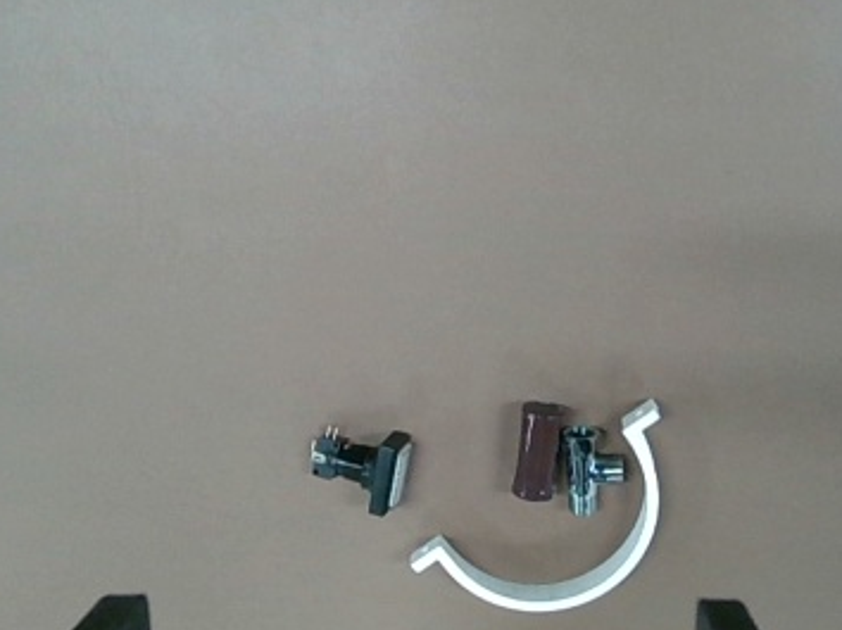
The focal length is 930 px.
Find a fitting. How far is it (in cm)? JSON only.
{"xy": [586, 469], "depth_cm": 61.4}
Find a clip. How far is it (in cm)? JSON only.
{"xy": [610, 574], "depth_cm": 62.6}
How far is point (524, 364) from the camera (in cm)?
62.0
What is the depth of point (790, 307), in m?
0.603
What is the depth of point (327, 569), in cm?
65.8
